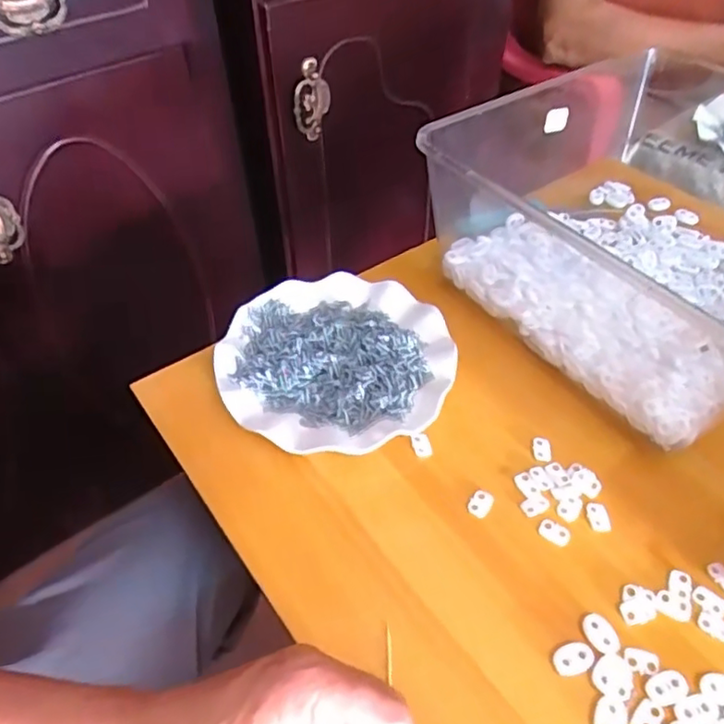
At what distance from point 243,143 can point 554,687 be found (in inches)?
24.46

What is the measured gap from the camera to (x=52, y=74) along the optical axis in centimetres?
56.1

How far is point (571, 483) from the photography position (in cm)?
43.0

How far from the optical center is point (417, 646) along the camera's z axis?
14.33 inches

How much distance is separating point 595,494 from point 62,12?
0.567 meters

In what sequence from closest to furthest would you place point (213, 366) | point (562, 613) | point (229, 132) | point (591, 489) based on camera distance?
point (562, 613), point (591, 489), point (213, 366), point (229, 132)

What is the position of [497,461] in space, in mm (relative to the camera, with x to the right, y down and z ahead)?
(98, 72, 452)

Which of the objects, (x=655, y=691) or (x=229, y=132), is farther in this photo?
(x=229, y=132)

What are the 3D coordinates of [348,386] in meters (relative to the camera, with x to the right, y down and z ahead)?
(-0.010, 0.019, 0.474)

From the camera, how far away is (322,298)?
544 millimetres

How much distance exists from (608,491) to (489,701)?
0.528ft

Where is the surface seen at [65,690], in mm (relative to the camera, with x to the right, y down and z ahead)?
(-136, 150, 287)

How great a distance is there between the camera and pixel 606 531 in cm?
40.7

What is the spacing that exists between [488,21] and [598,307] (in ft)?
1.638

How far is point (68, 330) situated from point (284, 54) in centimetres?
46.4

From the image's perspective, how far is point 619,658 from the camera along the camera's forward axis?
35.1cm

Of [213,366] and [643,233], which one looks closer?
[213,366]

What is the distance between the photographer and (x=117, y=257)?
0.788m

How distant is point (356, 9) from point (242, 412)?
493 millimetres

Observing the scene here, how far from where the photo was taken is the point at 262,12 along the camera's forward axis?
60.8 cm

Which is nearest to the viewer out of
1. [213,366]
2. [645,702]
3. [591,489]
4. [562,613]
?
[645,702]

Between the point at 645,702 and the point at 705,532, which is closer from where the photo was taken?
the point at 645,702

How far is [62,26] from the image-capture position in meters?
0.532
